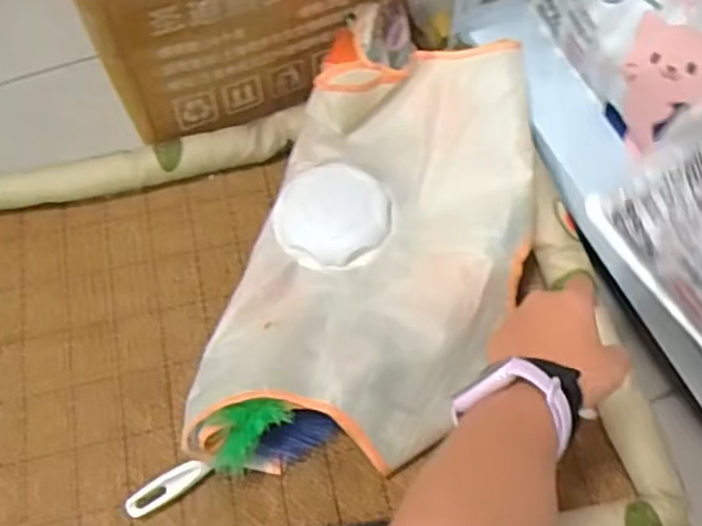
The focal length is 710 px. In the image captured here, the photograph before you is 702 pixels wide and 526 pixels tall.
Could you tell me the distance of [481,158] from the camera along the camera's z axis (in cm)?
62.1

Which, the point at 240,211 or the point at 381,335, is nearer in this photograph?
the point at 381,335

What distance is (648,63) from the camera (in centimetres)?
58.3

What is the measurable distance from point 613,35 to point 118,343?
1.680ft

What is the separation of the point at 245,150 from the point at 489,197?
0.866ft

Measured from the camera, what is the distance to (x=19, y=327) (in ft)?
2.15

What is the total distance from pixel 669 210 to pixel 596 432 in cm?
24.8

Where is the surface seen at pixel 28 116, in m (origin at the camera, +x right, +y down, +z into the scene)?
(-0.488, -0.221, 1.085)

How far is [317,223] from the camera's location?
64.2 centimetres

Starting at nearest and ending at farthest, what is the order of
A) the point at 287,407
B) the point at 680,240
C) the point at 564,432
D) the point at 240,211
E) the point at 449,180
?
1. the point at 564,432
2. the point at 680,240
3. the point at 287,407
4. the point at 449,180
5. the point at 240,211

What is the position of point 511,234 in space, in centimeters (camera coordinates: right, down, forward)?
(13.6, -2.4, 60.0)

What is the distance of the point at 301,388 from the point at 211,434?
0.255 ft

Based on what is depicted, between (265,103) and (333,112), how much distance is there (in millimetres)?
137

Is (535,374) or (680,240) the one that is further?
(680,240)

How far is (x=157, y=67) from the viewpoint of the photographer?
2.206 ft

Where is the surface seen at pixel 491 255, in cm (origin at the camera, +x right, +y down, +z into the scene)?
(11.8, -0.6, 59.6)

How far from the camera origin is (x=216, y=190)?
72.8 centimetres

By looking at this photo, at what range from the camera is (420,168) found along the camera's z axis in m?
0.64

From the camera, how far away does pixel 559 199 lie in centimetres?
62.5

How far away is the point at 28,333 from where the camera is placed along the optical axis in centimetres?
65.2

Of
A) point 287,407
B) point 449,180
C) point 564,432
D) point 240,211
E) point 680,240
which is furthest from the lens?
point 240,211

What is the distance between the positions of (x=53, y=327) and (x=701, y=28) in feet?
1.99

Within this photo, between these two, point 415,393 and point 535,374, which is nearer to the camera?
point 535,374
